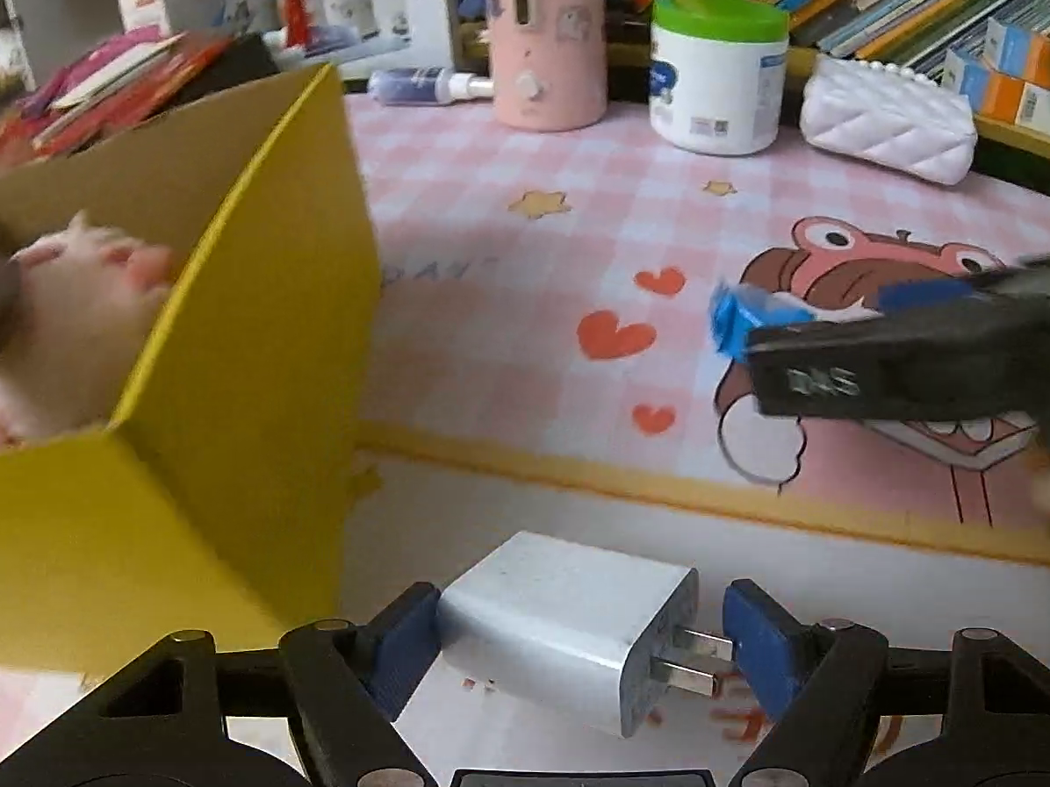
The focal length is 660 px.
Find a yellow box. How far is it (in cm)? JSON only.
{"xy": [195, 512], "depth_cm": 11.6}
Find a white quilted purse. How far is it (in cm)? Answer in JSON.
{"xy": [882, 112], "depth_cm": 36.5}
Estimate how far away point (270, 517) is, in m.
0.156
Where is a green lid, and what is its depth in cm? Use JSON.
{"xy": [693, 13], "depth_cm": 34.9}
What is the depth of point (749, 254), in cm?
32.8
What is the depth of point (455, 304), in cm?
30.3
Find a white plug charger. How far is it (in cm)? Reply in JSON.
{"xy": [580, 632], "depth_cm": 12.6}
